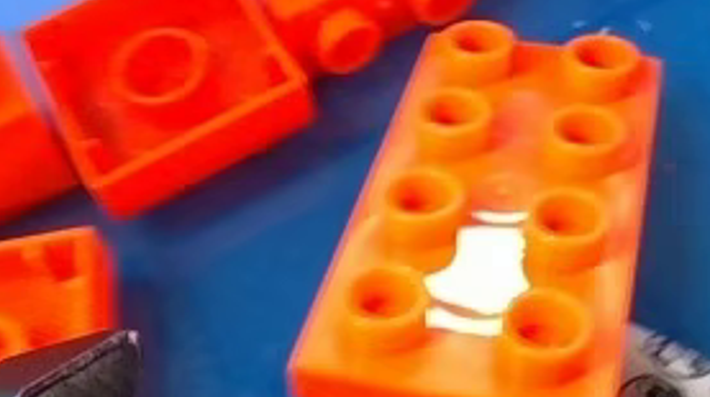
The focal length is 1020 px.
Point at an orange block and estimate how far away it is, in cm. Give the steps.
Position in the image: (495, 239)
Edges: (357, 209), (634, 265)
Size in the image = sqrt((634 - 357)^2 + (265 - 209)^2) = 283 px
Physical size ≈ 3.2 cm
Depth = focal length * physical size / size in the image = 1020 * 3.2 / 283 = 11.5 cm
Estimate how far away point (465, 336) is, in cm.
10.7
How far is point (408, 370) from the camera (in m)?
0.105
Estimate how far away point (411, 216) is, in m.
0.112
